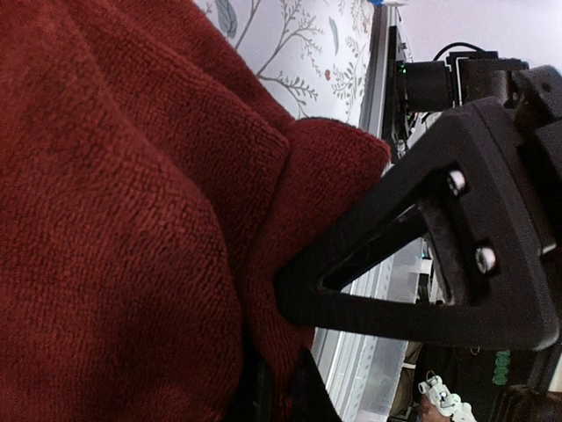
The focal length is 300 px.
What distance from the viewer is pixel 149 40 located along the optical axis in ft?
0.179

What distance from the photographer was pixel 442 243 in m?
0.072

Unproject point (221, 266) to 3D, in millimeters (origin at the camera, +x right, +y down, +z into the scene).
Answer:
(-14, 15, 72)

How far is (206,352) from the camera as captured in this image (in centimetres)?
7.1

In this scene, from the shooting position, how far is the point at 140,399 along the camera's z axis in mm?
61

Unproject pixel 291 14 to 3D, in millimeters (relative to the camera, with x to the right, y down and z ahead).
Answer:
(6, -96, 128)

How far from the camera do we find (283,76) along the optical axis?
12.5cm

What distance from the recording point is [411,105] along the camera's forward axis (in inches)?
12.18

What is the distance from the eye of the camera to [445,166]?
0.221ft

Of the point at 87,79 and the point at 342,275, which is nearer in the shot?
the point at 87,79

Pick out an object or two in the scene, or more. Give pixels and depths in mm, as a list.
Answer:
- towel [132,220]: 55 mm

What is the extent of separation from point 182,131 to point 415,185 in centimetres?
6.0

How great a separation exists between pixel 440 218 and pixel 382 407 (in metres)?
0.535

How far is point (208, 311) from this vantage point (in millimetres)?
70

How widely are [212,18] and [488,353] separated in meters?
1.101

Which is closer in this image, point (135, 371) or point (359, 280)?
point (135, 371)

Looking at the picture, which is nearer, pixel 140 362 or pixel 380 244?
pixel 140 362

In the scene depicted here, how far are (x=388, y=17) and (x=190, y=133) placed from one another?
1.298ft
